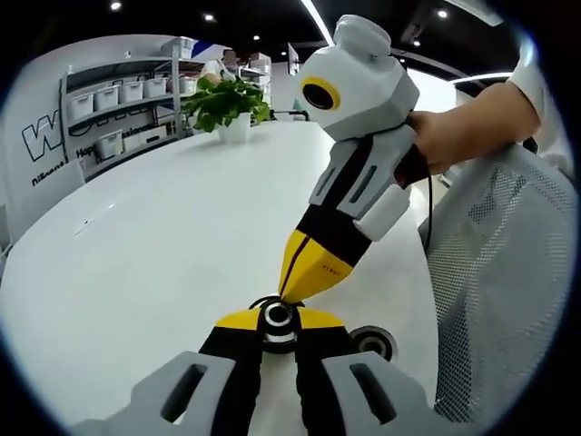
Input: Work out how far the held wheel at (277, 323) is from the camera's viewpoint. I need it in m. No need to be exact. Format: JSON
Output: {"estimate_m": 0.12}
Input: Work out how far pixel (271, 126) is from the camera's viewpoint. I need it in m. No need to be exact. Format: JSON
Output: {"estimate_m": 1.23}
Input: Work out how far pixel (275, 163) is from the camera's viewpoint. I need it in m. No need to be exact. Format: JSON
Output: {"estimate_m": 0.47}
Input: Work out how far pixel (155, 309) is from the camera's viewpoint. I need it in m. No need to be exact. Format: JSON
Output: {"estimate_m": 0.13}
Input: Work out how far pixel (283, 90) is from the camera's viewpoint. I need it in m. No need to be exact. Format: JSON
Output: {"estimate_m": 4.72}
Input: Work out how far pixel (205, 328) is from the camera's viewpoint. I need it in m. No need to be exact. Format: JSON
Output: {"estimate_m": 0.13}
